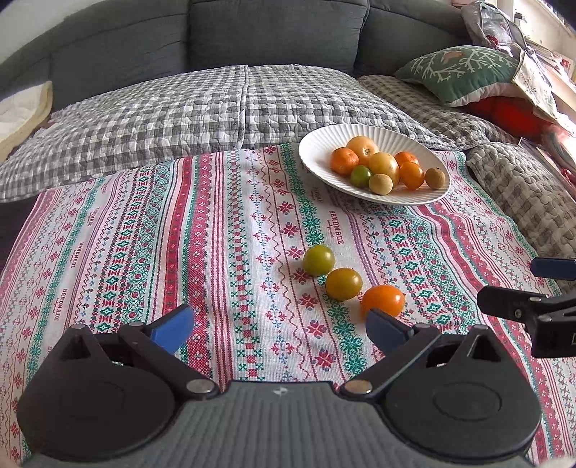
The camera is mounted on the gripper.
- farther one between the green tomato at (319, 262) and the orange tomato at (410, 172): the orange tomato
